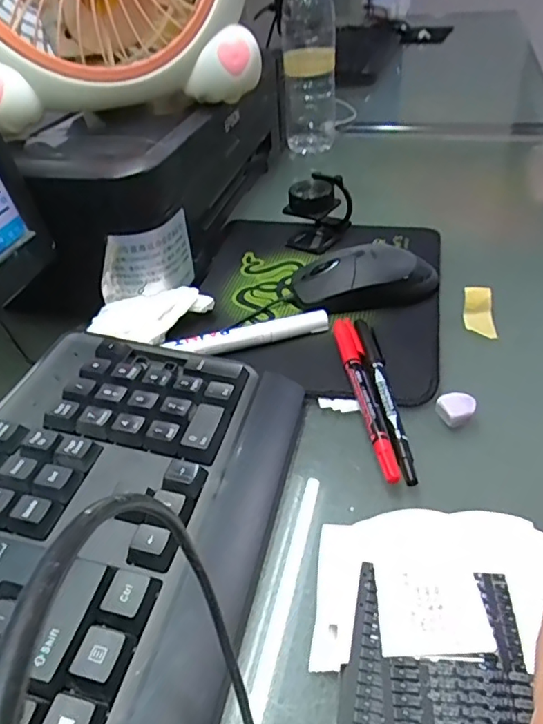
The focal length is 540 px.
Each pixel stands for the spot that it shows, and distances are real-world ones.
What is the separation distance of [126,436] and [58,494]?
44mm

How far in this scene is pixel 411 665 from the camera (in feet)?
0.660

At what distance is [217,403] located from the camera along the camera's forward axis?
0.306m

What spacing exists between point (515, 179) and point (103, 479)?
60.8 cm

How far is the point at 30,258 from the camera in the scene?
0.394 meters

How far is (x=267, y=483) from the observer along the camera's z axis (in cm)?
28.7

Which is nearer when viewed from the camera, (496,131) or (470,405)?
(470,405)

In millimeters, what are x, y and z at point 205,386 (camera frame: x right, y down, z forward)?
(-39, 14, 319)

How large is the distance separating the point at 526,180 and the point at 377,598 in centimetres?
58.7

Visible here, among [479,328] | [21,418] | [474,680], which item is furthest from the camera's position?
[479,328]

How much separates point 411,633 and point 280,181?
591 millimetres

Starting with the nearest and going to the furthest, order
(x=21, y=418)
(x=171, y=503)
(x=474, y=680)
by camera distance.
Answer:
(x=474, y=680) → (x=171, y=503) → (x=21, y=418)

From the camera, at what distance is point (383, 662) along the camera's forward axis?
203 mm

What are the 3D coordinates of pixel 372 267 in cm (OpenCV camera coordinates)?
(7.6, -7.1, 40.8)

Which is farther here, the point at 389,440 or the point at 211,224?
the point at 211,224

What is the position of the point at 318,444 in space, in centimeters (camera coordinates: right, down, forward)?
(2.8, 4.8, 32.0)

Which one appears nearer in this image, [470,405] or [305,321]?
[470,405]

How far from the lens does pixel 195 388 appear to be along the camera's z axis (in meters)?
0.313

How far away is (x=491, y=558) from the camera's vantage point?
0.758ft

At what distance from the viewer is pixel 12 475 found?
0.855 ft

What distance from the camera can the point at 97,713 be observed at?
18.9 cm

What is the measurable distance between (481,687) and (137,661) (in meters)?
0.127

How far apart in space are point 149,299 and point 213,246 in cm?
11.8
